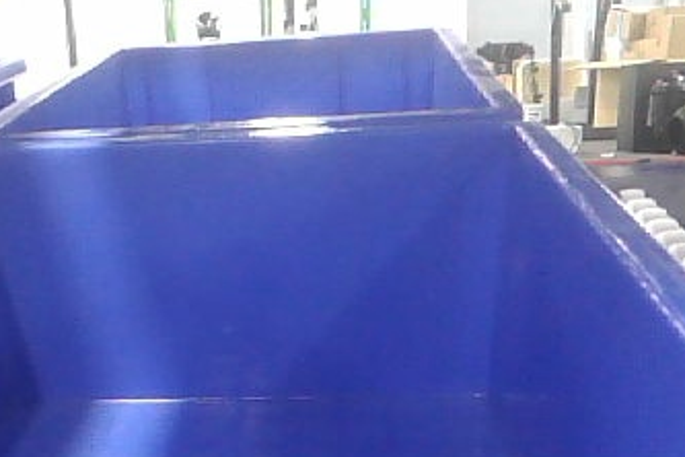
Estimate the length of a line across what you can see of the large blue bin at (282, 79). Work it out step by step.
True span: about 31.3 cm
Edges: (53, 87), (491, 73)
Span in pixels = sqrt((491 - 53)^2 + (87 - 73)^2) = 438 px
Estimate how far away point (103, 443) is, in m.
0.60
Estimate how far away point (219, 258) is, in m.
0.61
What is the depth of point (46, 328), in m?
0.65
